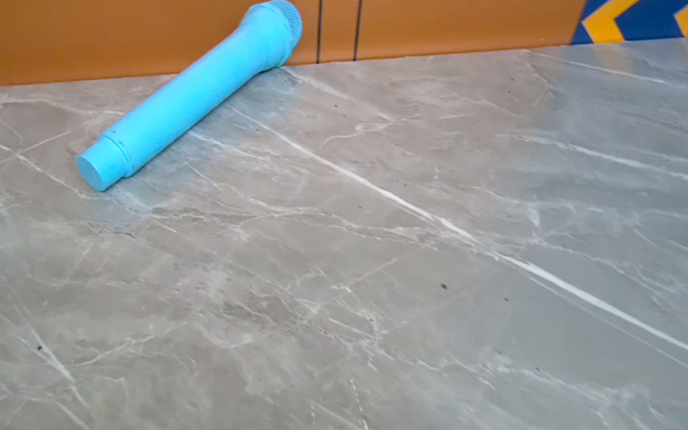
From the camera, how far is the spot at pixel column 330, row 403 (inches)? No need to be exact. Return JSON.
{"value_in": 7}
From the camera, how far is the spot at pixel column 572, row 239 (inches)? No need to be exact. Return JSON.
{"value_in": 11}
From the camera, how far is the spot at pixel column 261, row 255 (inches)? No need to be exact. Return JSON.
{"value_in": 10}
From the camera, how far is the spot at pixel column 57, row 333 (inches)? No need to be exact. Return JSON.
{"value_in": 8}
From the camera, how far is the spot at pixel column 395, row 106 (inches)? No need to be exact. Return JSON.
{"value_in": 15}
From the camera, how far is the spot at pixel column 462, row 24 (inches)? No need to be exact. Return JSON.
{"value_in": 18}
